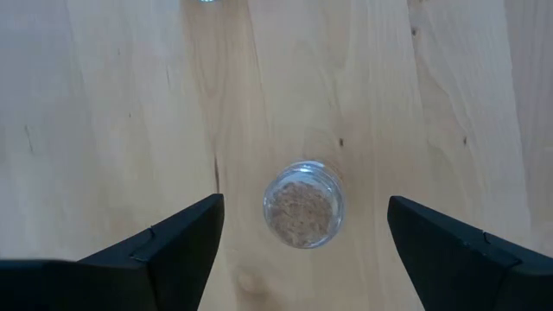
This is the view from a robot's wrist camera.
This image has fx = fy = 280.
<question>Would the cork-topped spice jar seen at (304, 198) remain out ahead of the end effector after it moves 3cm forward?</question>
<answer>no</answer>
